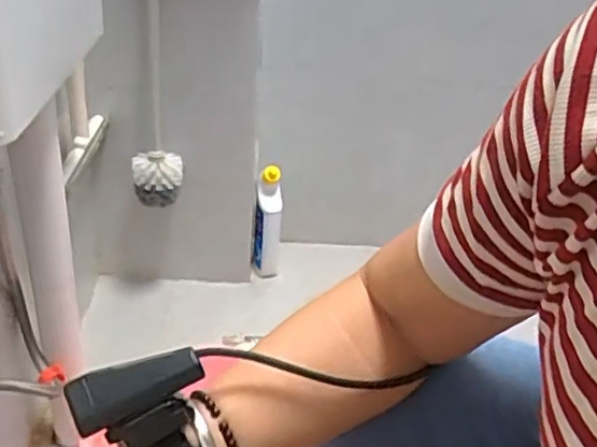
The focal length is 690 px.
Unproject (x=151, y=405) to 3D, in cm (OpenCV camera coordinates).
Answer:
(-7.7, 9.5, 36.3)

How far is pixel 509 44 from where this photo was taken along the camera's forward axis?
4.343ft

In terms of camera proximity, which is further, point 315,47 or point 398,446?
point 315,47

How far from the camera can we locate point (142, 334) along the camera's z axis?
123.2 centimetres

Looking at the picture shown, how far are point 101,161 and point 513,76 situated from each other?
0.806 m

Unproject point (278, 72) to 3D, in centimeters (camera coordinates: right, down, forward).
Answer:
(-3.7, -27.4, 125.1)

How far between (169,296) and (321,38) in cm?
54.5

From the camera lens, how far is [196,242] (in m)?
1.337

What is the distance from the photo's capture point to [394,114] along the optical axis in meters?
1.338

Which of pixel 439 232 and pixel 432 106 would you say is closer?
pixel 439 232

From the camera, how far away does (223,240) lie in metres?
1.363

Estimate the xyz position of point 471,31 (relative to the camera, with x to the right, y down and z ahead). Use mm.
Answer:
(329, -364, 1293)

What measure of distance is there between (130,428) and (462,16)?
1111mm

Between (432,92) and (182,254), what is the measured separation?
0.579 m

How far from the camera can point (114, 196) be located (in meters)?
1.214

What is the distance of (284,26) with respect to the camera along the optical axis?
3.970ft

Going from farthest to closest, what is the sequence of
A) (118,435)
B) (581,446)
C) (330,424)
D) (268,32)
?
(268,32)
(330,424)
(118,435)
(581,446)

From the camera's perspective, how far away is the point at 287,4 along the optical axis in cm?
119.1

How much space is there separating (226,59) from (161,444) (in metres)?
0.926

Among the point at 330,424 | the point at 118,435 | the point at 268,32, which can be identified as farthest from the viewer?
the point at 268,32

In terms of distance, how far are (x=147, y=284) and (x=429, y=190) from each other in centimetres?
58.3

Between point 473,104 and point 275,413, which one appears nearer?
point 275,413

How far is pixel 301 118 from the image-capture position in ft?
4.254
